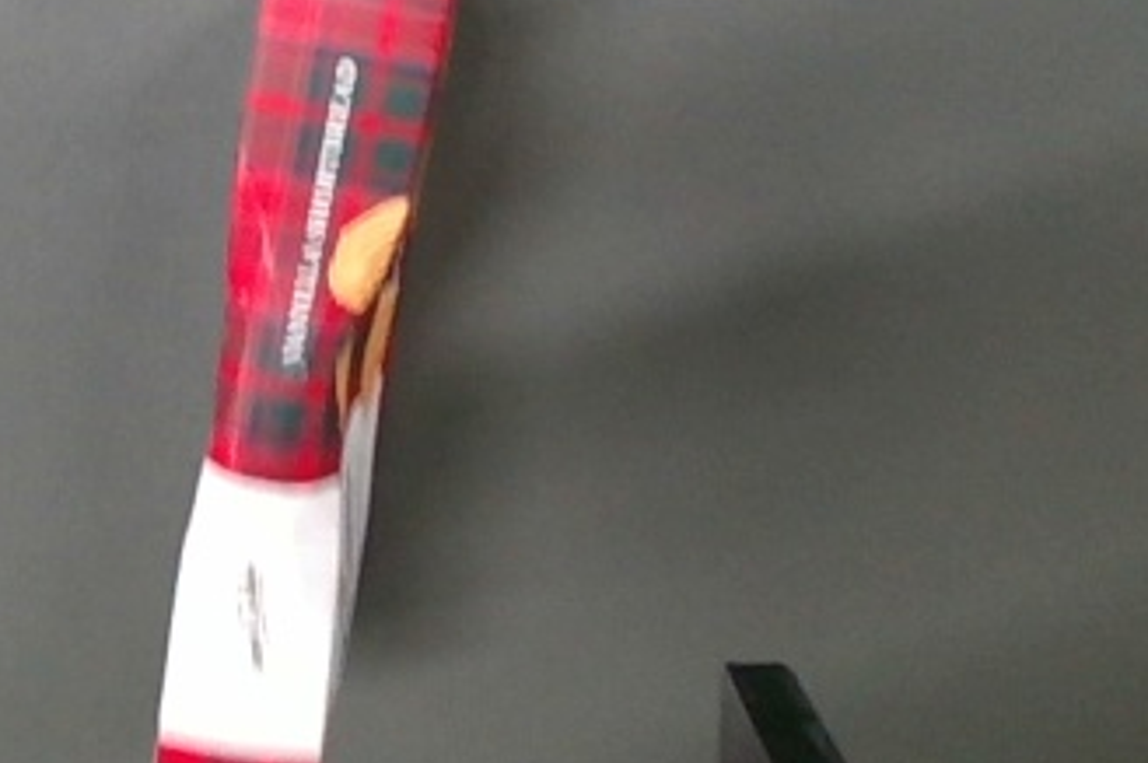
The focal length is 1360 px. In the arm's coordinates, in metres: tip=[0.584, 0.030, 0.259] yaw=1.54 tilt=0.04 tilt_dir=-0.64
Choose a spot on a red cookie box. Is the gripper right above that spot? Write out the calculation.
Red cookie box: pixel (309, 334)
Going straight down, the gripper lands at: (375, 336)
Offset right in the picture: about -0.014 m
Offset up in the picture: about 0.003 m
Picture right, in the arm's axes = (cos(yaw), sin(yaw)) = (cos(1.54), sin(1.54)) = (0.031, 1.000)
Picture up, in the arm's axes = (-sin(yaw), cos(yaw)) = (-1.000, 0.031)
Move = offset right * picture right + offset up * picture up = -0.014 * (0.031, 1.000) + 0.003 * (-1.000, 0.031) = (-0.003, -0.014) m
New position = tip + move = (0.584, 0.030) + (-0.003, -0.014) = (0.581, 0.016) m
Distance to move = sqrt((-0.003)^2 + (-0.014)^2) = 0.014 m
Lined up (within 0.02 m)? 0.014 < 0.02, so yes
